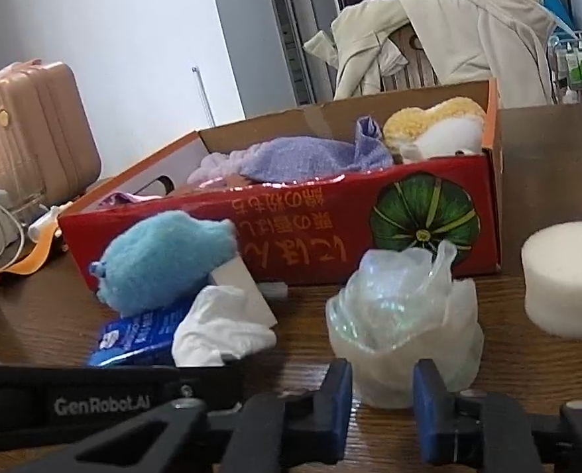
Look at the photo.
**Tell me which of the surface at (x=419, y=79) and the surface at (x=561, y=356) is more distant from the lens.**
the surface at (x=419, y=79)

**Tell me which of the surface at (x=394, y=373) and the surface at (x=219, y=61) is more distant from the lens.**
the surface at (x=219, y=61)

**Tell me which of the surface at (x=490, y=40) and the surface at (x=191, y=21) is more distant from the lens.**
the surface at (x=191, y=21)

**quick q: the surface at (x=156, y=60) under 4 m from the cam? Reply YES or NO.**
YES

